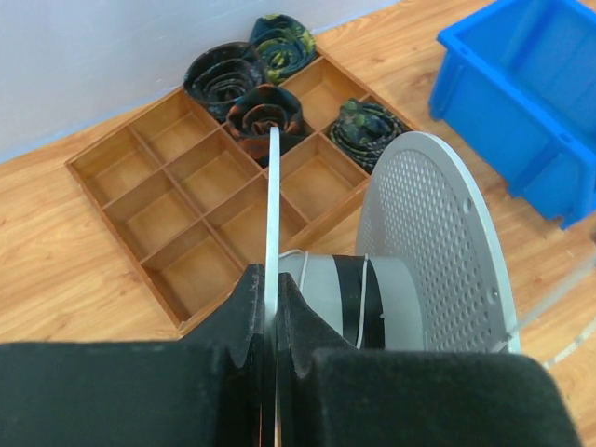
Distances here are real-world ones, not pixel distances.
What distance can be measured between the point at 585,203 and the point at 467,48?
19.6 cm

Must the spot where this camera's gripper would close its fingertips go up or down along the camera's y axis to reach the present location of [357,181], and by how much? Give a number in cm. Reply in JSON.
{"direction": "up", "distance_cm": 6.9}

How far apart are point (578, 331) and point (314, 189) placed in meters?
0.316

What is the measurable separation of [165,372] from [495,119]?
495mm

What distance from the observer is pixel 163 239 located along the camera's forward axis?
46.9 cm

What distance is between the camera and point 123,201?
45.5 cm

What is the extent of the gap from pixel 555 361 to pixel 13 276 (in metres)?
0.598

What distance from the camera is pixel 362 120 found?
456 millimetres

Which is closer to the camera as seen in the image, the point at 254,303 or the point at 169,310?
the point at 254,303

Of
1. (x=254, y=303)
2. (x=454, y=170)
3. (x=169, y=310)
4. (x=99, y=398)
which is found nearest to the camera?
(x=99, y=398)

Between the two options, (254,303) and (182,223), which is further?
(182,223)

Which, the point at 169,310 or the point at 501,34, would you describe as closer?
the point at 169,310

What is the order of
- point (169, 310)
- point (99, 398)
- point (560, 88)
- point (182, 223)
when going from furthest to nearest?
1. point (560, 88)
2. point (182, 223)
3. point (169, 310)
4. point (99, 398)

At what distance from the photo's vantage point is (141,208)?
0.482m

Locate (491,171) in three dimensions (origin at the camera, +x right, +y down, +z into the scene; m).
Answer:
(0.234, -0.063, 0.502)

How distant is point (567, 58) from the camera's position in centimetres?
49.0

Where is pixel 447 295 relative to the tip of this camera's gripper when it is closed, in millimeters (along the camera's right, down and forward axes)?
(60, 4, -10)

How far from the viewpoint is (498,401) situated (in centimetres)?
3.2

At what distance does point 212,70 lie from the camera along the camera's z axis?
505 mm

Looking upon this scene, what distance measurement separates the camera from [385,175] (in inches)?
8.12

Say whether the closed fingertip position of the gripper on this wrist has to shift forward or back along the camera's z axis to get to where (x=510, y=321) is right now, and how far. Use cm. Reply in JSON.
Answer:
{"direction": "back", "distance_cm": 4.0}

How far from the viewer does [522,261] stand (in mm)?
455

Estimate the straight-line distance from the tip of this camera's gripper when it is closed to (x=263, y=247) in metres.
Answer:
0.318

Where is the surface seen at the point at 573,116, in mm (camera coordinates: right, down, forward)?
(343, -133, 521)

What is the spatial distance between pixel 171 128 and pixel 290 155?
182 millimetres

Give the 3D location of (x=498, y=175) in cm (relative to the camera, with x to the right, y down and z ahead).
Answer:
(24.2, -5.8, 50.0)

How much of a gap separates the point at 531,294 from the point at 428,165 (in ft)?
1.167
